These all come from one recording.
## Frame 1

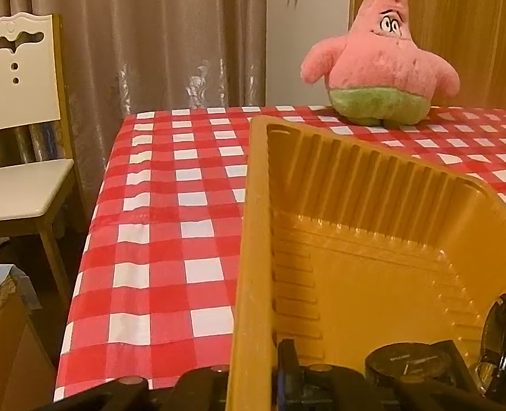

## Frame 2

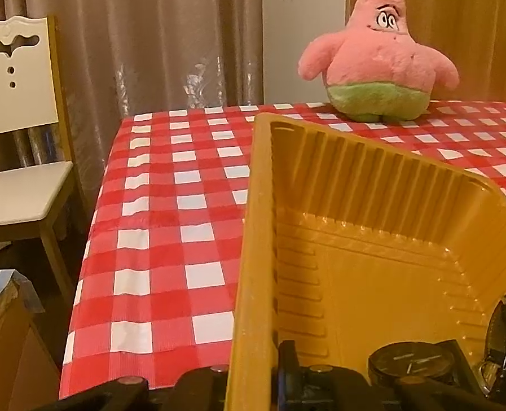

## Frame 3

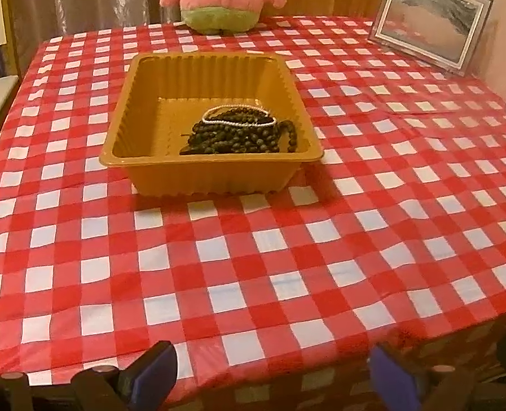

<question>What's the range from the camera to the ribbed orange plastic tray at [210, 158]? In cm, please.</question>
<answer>38.7 centimetres</answer>
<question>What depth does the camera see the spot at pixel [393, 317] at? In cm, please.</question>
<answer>32.3 centimetres</answer>
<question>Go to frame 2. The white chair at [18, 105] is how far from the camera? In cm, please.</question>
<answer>127.0 centimetres</answer>
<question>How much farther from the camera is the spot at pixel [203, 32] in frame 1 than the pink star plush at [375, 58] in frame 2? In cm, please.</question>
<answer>84.4 centimetres</answer>
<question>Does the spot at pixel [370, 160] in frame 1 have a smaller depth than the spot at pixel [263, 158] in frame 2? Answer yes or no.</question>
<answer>no</answer>
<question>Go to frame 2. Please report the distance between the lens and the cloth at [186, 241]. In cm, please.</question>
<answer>34.7 centimetres</answer>
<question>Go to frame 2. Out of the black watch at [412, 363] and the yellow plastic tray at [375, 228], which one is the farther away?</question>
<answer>the yellow plastic tray</answer>
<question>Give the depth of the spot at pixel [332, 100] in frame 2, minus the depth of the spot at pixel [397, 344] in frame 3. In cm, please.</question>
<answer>27.9 centimetres</answer>
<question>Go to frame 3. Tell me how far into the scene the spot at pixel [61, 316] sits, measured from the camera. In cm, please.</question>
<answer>31.9 centimetres</answer>
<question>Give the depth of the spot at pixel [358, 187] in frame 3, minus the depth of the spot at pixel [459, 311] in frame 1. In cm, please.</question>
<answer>19.4 centimetres</answer>
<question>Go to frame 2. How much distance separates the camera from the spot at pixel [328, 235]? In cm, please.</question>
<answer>31.0 centimetres</answer>
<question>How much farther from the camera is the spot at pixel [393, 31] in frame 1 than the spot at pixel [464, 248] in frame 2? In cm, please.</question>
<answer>24.3 centimetres</answer>
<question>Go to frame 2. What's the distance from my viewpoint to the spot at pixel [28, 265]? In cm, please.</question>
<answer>139.7 centimetres</answer>
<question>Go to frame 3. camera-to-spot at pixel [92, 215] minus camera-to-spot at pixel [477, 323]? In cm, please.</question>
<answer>8.4 centimetres</answer>
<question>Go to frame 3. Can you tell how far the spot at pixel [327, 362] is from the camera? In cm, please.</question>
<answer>30.6 centimetres</answer>
